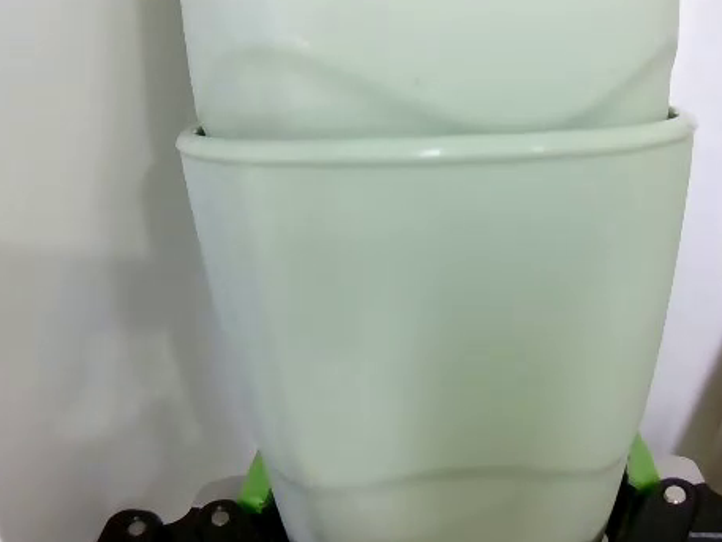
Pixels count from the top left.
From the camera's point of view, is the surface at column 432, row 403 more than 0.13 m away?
No
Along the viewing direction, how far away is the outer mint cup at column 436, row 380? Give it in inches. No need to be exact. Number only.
3
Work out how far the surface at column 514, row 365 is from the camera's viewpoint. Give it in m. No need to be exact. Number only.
0.07
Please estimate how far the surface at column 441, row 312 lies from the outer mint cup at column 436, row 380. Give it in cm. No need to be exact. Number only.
1
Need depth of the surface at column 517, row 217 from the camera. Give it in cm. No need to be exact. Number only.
6
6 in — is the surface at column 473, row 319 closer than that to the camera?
Yes
